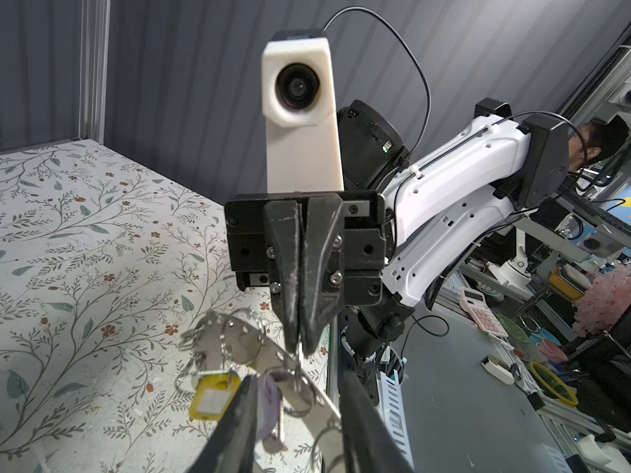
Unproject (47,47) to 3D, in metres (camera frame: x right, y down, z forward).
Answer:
(-0.546, -0.361, 0.503)

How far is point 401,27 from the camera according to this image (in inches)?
21.79

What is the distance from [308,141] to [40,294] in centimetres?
41.2

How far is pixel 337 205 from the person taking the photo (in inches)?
5.95

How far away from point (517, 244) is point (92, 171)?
4.955 feet

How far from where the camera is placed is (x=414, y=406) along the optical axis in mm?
475

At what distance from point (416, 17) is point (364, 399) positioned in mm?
676

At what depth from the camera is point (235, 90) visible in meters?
0.62

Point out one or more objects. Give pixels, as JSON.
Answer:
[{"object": "keyring", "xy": [247, 344]}]

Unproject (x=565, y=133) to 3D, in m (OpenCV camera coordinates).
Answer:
(0.275, -0.106, 0.313)

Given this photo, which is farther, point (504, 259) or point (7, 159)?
point (504, 259)

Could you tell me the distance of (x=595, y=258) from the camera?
676mm

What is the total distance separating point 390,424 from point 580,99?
0.70 meters

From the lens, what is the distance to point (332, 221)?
0.471 ft

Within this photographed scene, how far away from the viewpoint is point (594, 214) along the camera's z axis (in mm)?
530

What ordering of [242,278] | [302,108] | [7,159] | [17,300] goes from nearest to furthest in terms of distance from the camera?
[302,108]
[242,278]
[17,300]
[7,159]

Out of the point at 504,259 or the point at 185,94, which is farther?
the point at 504,259

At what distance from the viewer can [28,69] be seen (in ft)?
1.59
